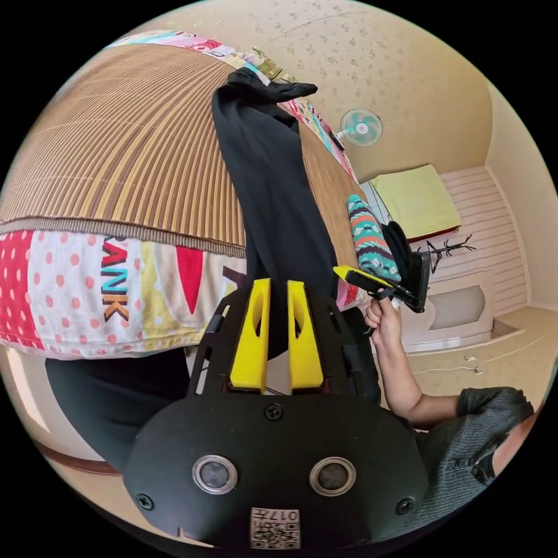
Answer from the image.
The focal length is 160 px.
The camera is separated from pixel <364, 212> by 53 cm.
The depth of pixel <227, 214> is 18 cm.
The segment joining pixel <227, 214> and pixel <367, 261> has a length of 45 cm.
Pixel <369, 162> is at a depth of 132 cm.
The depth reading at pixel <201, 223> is 15 cm.
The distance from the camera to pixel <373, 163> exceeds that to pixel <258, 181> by 111 cm.
